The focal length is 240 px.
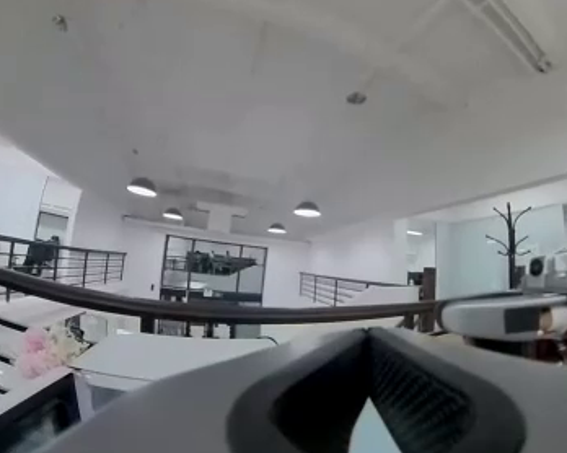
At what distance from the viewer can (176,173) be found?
629.3 centimetres

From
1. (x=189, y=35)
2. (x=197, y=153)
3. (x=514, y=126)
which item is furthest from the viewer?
(x=197, y=153)

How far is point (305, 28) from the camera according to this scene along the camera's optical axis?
207.8 cm

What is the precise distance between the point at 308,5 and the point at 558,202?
4.728 meters

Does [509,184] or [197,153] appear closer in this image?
[509,184]

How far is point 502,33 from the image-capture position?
1293 mm

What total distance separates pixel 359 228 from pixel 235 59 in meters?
4.014

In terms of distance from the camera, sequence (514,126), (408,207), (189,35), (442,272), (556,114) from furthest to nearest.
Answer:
(442,272), (408,207), (189,35), (514,126), (556,114)

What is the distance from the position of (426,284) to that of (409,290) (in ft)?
0.964

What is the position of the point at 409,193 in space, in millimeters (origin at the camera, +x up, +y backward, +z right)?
(522, -3443, 1942)

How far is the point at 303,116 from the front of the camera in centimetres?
381.1

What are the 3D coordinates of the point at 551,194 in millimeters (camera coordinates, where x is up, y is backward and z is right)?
(475, -2413, 4224)

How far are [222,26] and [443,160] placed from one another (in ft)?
10.809

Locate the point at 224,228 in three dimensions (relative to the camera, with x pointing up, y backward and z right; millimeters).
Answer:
(-70, -6826, -1602)

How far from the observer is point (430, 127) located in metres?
3.058

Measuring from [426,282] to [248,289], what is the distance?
17.355ft

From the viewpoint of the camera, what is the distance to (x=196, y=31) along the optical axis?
2458 millimetres

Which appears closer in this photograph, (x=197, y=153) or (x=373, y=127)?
(x=373, y=127)

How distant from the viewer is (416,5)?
1.565 m

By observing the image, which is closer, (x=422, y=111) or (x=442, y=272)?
(x=422, y=111)

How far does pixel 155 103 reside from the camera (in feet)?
12.677

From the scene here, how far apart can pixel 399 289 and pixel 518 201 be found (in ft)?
8.617

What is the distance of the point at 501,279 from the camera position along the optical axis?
10.699ft
